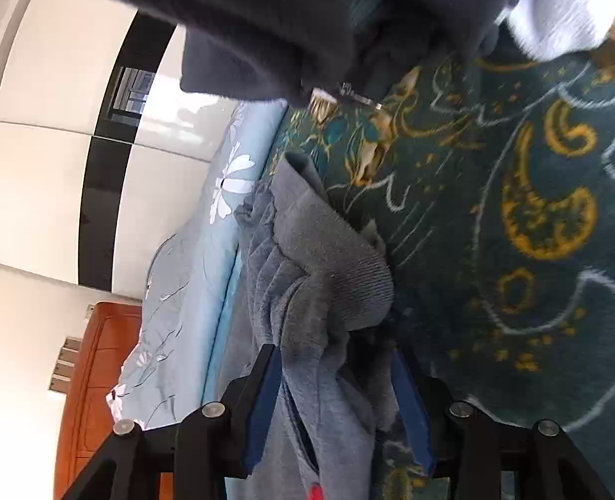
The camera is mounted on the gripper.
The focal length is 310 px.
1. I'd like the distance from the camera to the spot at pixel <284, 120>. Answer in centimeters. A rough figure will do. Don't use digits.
Fifty-one centimetres
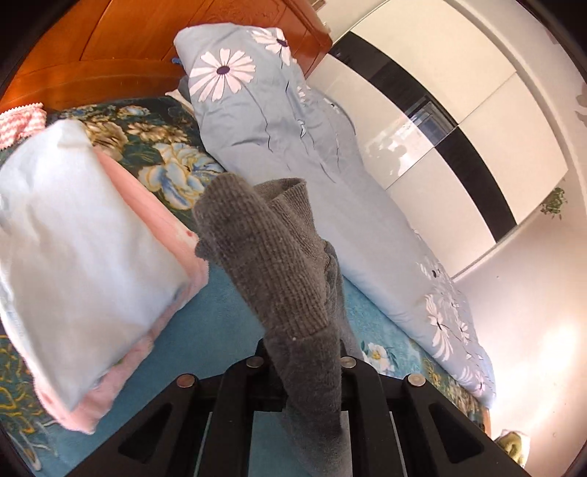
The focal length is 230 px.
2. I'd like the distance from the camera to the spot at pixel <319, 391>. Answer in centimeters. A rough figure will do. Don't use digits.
Six centimetres
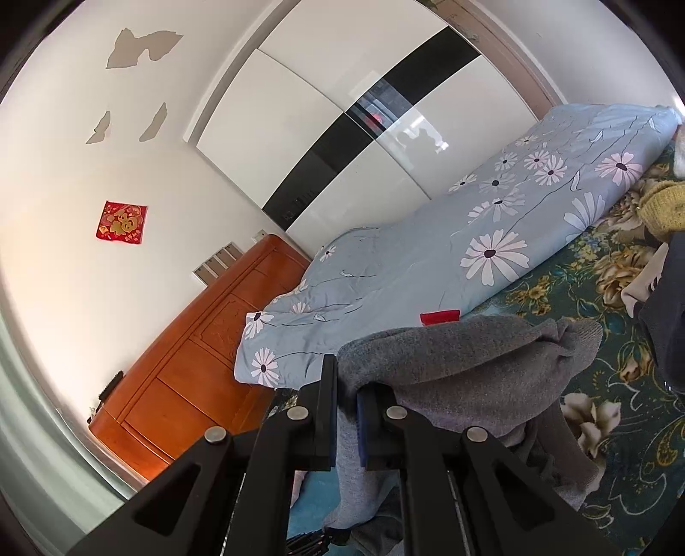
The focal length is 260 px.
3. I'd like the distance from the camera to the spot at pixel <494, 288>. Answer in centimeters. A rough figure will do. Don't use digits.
Fifty-five centimetres
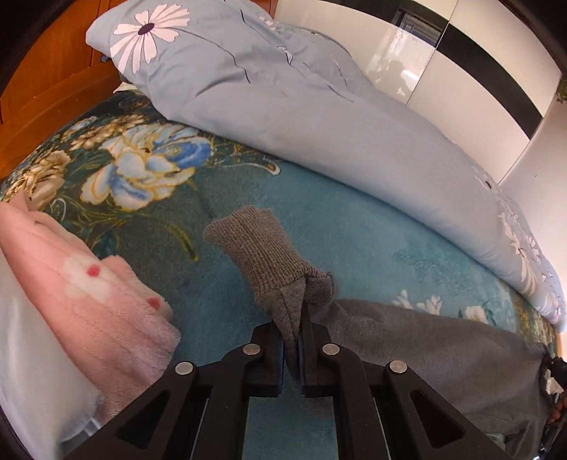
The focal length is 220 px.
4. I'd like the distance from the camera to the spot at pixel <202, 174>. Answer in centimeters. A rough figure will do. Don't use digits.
Twenty-four centimetres
